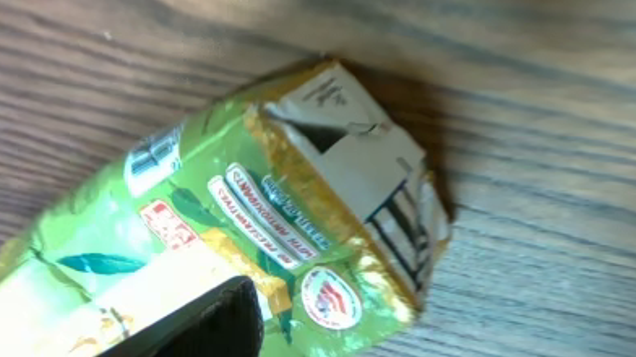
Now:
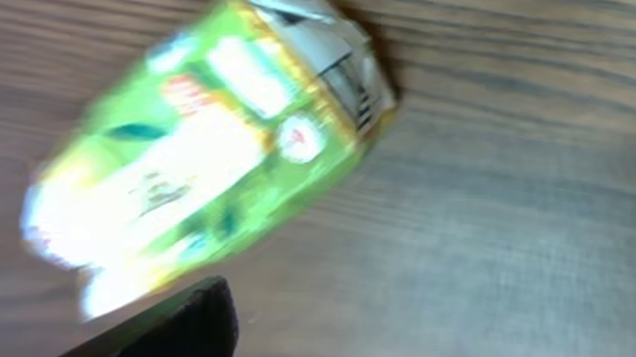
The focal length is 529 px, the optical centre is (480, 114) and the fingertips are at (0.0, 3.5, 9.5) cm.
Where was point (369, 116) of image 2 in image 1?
[426, 262]
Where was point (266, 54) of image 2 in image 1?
[292, 192]
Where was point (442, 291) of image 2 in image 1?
out of view
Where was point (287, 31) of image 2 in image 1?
[323, 160]
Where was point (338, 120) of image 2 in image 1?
[392, 282]
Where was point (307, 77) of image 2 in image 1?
[349, 224]
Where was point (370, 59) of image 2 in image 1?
[429, 182]
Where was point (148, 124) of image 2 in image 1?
[119, 254]
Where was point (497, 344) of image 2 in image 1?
out of view
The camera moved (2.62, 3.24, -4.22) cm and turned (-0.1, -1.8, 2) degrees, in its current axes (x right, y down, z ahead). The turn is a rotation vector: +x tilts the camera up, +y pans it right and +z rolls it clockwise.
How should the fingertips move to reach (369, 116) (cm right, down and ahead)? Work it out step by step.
Same point in image 1: (426, 262)
Lens distortion: small
Without the rotation = (426, 262) rotated by (0.1, 1.8, -2) degrees = (448, 262)
Shift in y = 262 - 116 = 146 px
Pixels from centre = 262 - 114 = 148 px
Depth = (focal length * move down - pixels from centre * move ahead) / shift = (529 * 3.24 - 148 * (-4.22)) / 146 = (1713.96 - (-624.56)) / 146 = 2338.52 / 146 = 16.0 cm
Right of the camera = (x - centre x) * depth / focal length = (369 - 480) * 16.0 / 529 = -3.4 cm
Down from the camera = (y - centre y) * depth / focal length = (116 - 114) * 16.0 / 529 = 0.1 cm
From the fingertips = (right, down, depth) - fingertips = (-3.4, 0.1, 16.0) - (0.0, 3.5, 9.5) = (-3.4, -3.4, 6.5) cm
Would closing now pinch that exact spot? no
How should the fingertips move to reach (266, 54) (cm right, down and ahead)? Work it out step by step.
Same point in image 1: (292, 192)
Lens distortion: small
Without the rotation = (292, 192) rotated by (0.1, 1.8, -2) degrees = (313, 196)
Shift in y = 196 - 54 = 142 px
Pixels from centre = 196 - 114 = 82 px
Depth = (focal length * move down - pixels from centre * move ahead) / shift = (529 * 3.24 - 82 * (-4.22)) / 142 = (1713.96 - (-346.04)) / 142 = 2060 / 142 = 14.5 cm
Right of the camera = (x - centre x) * depth / focal length = (266 - 480) * 14.5 / 529 = -5.9 cm
Down from the camera = (y - centre y) * depth / focal length = (54 - 114) * 14.5 / 529 = -1.6 cm
From the fingertips = (right, down, depth) - fingertips = (-5.9, -1.6, 14.5) - (0.0, 3.5, 9.5) = (-5.9, -5.1, 5.0) cm
Would closing now pinch that exact spot? no
